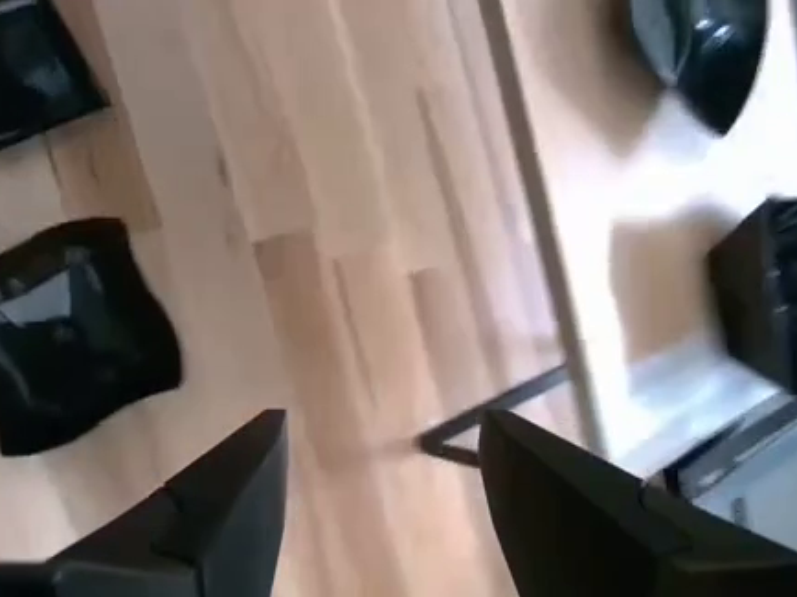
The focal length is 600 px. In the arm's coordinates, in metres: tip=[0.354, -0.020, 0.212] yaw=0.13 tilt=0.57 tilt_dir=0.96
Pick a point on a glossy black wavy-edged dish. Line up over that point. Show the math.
Glossy black wavy-edged dish: pixel (54, 329)
Going straight down, the gripper lands at: (190, 382)
Offset right in the picture ≈ -0.064 m
Offset up in the picture ≈ 0.025 m
Picture right, in the arm's axes = (cos(yaw), sin(yaw)) = (cos(0.13), sin(0.13)) = (0.992, 0.130)
Picture up, in the arm's axes = (-sin(yaw), cos(yaw)) = (-0.130, 0.992)
Move = offset right × picture right + offset up × picture up = -0.064 × (0.992, 0.130) + 0.025 × (-0.130, 0.992) = (-0.067, 0.016) m
Goal = tip + move = (0.354, -0.020) + (-0.067, 0.016) = (0.287, -0.004) m
Distance to move = √((-0.067)² + 0.016²) = 0.069 m
Already lined up (within 0.02 m)? 0.069 ≥ 0.02, so no
